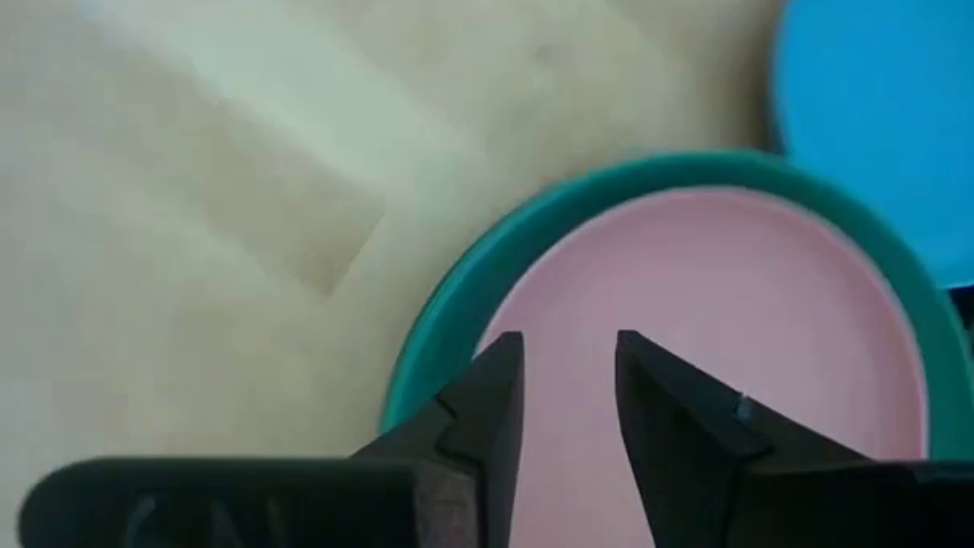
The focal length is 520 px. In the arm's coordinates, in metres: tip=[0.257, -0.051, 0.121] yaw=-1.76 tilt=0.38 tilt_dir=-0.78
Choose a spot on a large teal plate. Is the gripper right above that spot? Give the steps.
Large teal plate: at (437, 352)
Going straight down, the gripper lands at: (492, 298)
Gap right in the image ≈ -0.021 m
Gap up in the image ≈ -0.019 m
Image right, in the arm's axes = (cos(yaw), sin(yaw)) = (cos(-1.76), sin(-1.76)) = (-0.188, -0.982)
Image up, in the arm's axes = (-sin(yaw), cos(yaw)) = (0.982, -0.188)
Move = gap right × image right + gap up × image up = -0.021 × (-0.188, -0.982) + (-0.019) × (0.982, -0.188) = (-0.015, 0.024) m
Target = tip + move = (0.257, -0.051) + (-0.015, 0.024) = (0.242, -0.027) m
Distance to move = √((-0.015)² + 0.024²) = 0.028 m
Lined up (within 0.02 m)? 0.028 ≥ 0.02, so no
